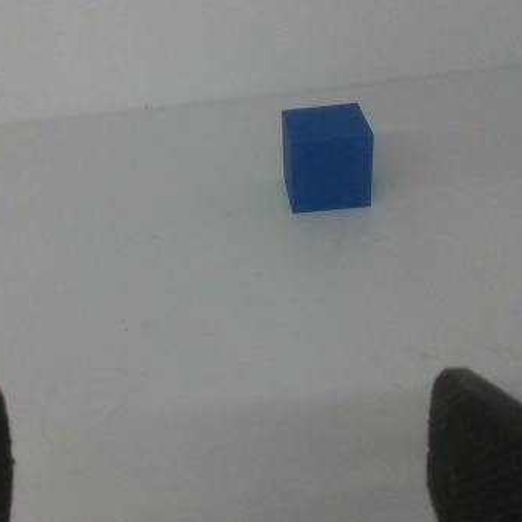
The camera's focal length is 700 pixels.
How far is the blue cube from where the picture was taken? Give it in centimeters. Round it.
43

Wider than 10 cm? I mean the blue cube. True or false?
false

